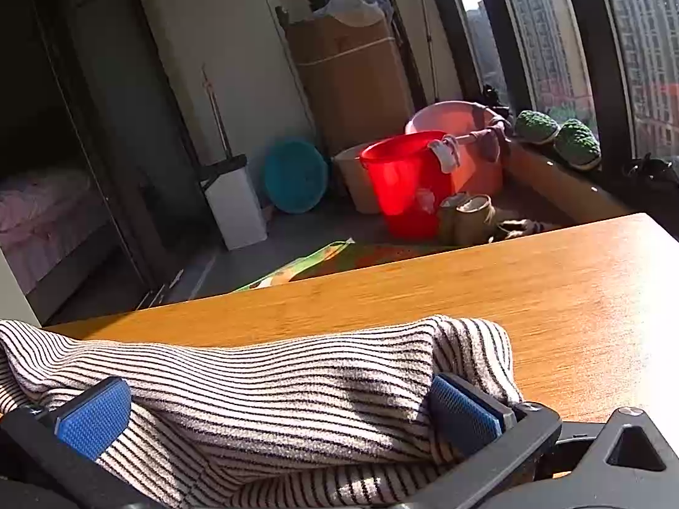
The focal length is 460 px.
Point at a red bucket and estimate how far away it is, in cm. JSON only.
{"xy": [410, 185], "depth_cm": 149.7}
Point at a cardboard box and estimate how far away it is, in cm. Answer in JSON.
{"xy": [352, 70], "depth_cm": 195.4}
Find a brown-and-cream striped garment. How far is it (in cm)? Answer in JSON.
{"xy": [218, 450], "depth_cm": 13.7}
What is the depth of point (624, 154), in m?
0.926
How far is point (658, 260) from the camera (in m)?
0.216
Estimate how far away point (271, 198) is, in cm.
237.8
